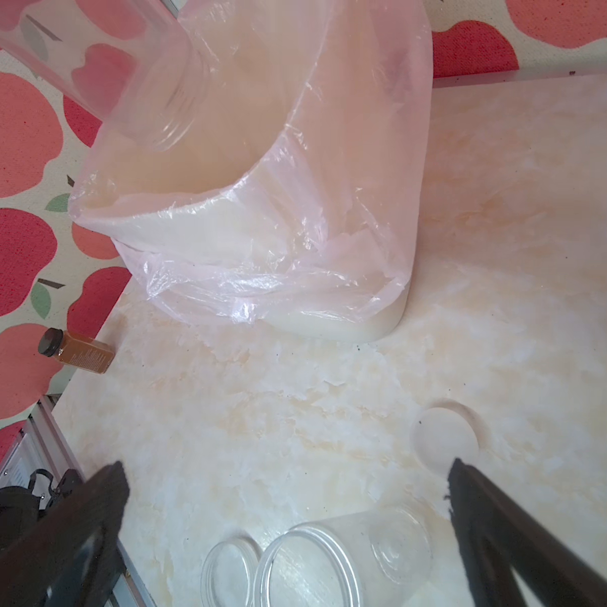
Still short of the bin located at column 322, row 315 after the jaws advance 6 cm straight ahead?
Yes
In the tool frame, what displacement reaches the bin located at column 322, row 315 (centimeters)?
Right: 2.4 cm / down: 2.9 cm / forward: 14.0 cm
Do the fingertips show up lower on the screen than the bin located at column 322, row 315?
Yes
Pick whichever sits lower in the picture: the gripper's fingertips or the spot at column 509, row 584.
The spot at column 509, row 584
